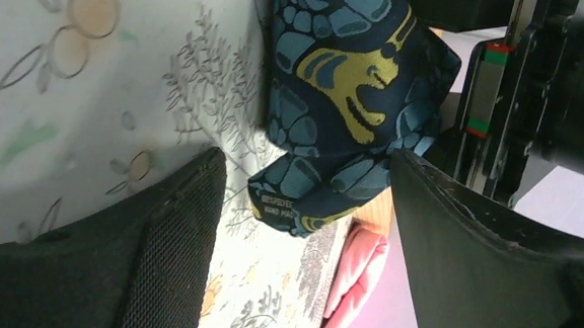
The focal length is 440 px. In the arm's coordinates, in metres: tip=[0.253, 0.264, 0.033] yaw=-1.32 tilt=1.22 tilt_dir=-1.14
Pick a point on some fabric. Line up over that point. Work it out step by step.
Fabric: at (364, 68)
Going straight down, the gripper lands at: (229, 136)
Error right in the image ≈ 0.019 m
Error up in the image ≈ 0.028 m
Image right, in the arm's axes = (cos(yaw), sin(yaw)) = (cos(-1.32), sin(-1.32)) = (0.248, -0.969)
Image up, in the arm's axes = (-sin(yaw), cos(yaw)) = (0.969, 0.248)
Move = error right * image right + error up * image up = 0.019 * (0.248, -0.969) + 0.028 * (0.969, 0.248) = (0.032, -0.011) m
Target = tip + move = (0.253, 0.264) + (0.032, -0.011) = (0.285, 0.253) m
Distance to move = sqrt(0.032^2 + (-0.011)^2) = 0.034 m
Lined up already (within 0.02 m)? 0.034 >= 0.02, so no
